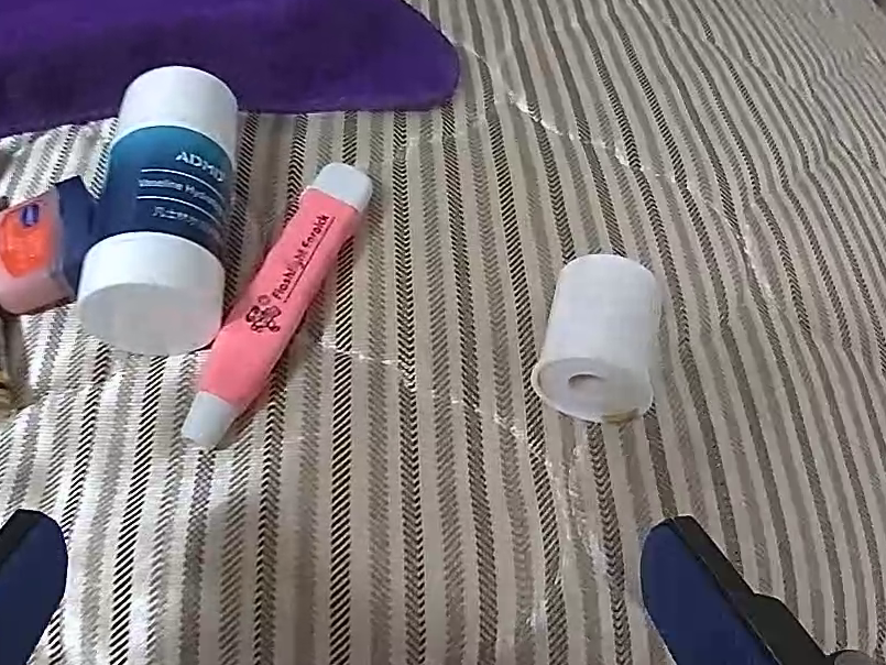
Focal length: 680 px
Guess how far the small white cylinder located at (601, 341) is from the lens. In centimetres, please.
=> 14.6 centimetres
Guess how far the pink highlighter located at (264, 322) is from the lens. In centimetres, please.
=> 16.3 centimetres
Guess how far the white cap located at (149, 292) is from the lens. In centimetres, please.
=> 14.7 centimetres
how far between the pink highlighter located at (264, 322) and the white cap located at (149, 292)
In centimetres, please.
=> 3.0 centimetres
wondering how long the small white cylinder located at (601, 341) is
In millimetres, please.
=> 40 millimetres
